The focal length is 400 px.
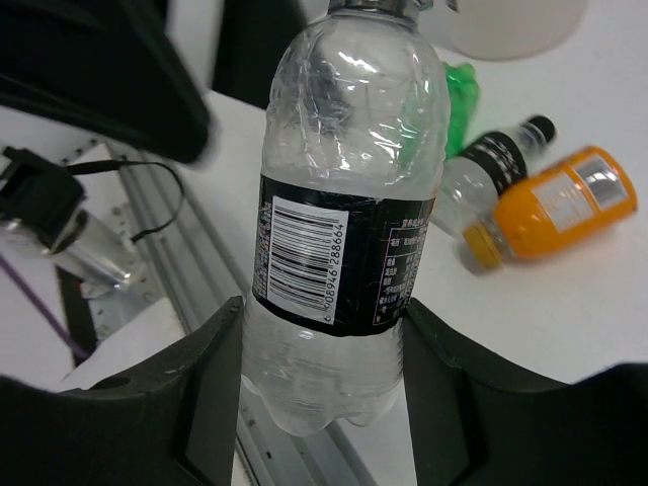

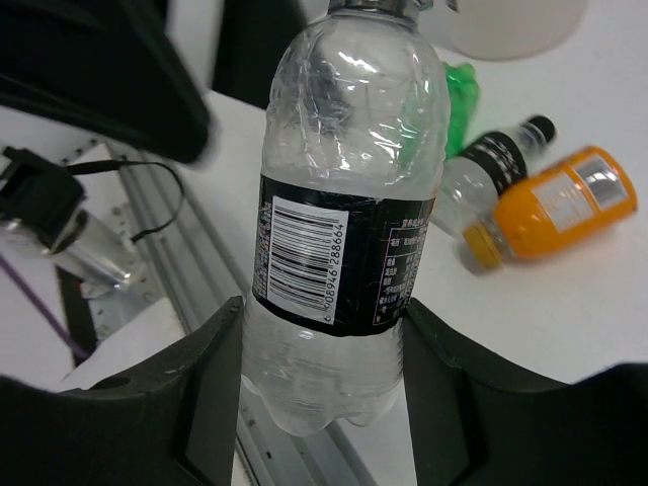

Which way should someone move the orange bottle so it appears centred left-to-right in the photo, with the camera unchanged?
Left.

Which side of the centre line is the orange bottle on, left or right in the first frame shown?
Right.

